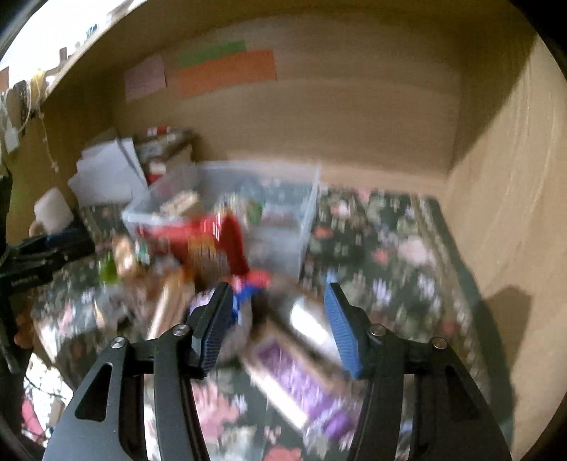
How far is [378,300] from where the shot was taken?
0.211 metres

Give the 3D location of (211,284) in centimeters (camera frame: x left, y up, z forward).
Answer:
(7.4, -5.4, 22.9)

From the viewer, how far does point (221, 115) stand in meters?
0.362

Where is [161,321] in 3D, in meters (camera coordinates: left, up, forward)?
(0.108, -0.080, 0.172)

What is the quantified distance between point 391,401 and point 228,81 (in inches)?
17.21

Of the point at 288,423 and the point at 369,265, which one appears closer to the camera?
the point at 288,423

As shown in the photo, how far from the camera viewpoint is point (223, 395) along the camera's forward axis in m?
0.147

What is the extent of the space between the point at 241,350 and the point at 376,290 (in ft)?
0.510

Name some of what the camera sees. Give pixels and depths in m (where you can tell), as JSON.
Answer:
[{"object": "purple packet", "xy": [301, 379], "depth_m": 0.134}, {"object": "floral cloth", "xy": [390, 248], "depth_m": 0.263}, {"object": "bin", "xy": [305, 220]}]

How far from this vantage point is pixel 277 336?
0.169 m

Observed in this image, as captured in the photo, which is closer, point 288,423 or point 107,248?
point 288,423

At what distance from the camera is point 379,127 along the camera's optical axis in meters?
0.299

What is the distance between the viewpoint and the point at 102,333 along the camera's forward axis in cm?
17.9

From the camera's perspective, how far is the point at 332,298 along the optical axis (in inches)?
4.12

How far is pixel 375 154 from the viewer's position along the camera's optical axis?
33.2cm

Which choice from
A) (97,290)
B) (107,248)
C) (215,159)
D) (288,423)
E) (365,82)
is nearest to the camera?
(288,423)

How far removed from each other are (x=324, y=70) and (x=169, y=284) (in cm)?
35.9

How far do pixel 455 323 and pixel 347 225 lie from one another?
20.4 cm
